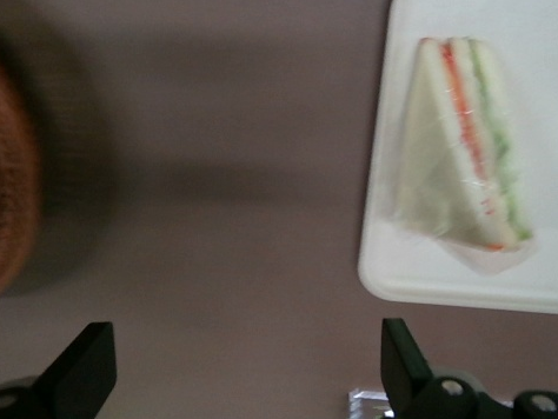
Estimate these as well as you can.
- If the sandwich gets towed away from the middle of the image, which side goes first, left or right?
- right
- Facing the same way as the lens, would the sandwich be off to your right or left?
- right
